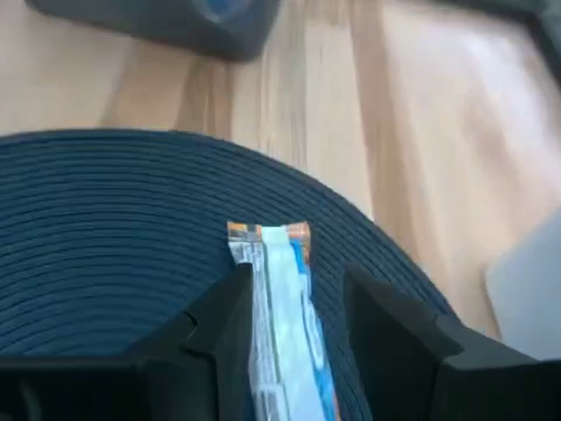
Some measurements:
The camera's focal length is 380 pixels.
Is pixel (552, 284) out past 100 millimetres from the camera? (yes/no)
Yes
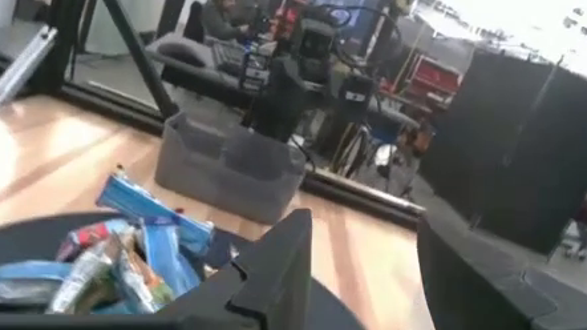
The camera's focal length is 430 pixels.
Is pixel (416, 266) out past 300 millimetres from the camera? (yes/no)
Yes
